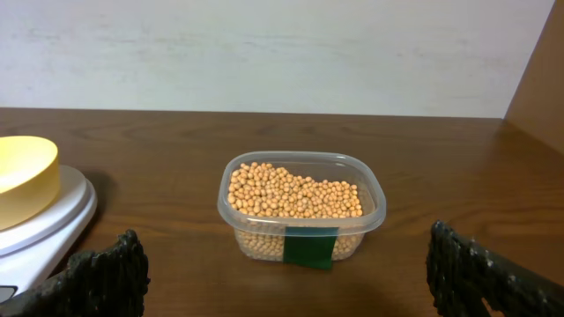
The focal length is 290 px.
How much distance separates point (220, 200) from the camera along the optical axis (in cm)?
25.8

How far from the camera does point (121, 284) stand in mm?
83

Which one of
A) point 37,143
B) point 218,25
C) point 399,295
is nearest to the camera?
point 399,295

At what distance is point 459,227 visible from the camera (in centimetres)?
34.4

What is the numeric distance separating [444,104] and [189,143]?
22.05 inches

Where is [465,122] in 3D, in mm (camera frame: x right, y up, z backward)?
(415, 76, -631)

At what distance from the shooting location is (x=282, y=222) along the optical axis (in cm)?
24.1

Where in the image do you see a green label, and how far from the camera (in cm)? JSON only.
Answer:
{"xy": [310, 248], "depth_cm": 26.8}

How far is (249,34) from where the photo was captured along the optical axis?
21.32 inches

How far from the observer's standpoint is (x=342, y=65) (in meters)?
0.584

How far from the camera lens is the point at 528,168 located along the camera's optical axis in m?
0.476

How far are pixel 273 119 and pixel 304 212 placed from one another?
33.9cm

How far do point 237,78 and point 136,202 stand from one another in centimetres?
32.5

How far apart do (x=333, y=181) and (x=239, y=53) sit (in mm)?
351

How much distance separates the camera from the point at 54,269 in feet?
0.884

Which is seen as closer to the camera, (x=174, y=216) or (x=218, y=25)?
(x=174, y=216)

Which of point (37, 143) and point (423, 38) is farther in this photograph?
point (423, 38)

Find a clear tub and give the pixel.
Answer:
[300,207]

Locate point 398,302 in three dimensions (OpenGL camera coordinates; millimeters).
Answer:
(109, -133, -258)
